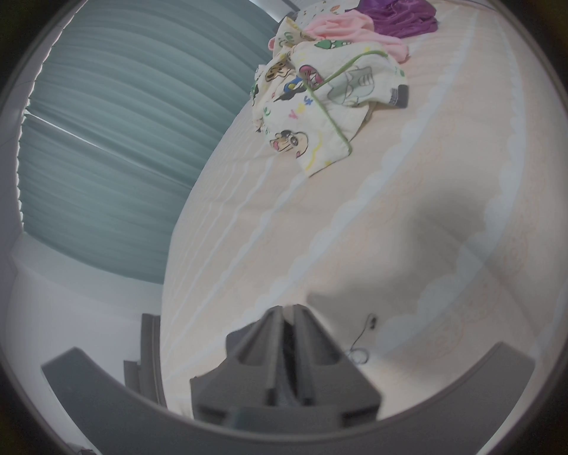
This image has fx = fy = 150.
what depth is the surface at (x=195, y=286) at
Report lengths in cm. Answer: Around 29.2 cm
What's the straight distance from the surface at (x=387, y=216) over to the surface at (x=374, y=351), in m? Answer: Around 0.081 m
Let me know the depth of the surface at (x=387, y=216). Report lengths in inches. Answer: Around 3.4 in
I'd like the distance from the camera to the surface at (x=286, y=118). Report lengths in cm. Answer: Around 13.9 cm
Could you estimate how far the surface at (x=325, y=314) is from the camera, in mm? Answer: Around 94 mm
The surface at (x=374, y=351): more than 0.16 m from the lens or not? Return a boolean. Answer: False
